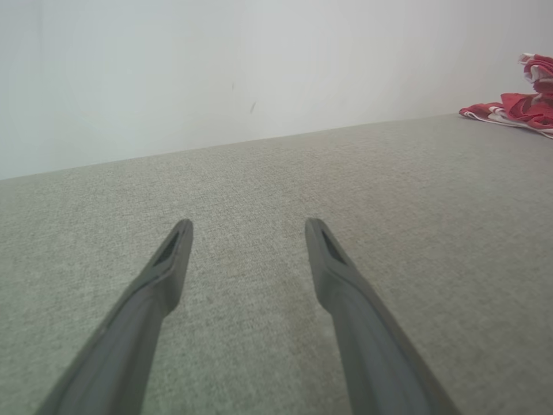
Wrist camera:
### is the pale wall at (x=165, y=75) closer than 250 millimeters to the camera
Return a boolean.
false

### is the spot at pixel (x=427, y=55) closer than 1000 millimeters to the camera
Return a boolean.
true

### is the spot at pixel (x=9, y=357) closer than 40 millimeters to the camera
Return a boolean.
false

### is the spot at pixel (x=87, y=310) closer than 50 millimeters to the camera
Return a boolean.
false

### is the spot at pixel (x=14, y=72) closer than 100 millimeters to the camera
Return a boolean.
false

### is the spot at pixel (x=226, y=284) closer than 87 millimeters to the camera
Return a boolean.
false

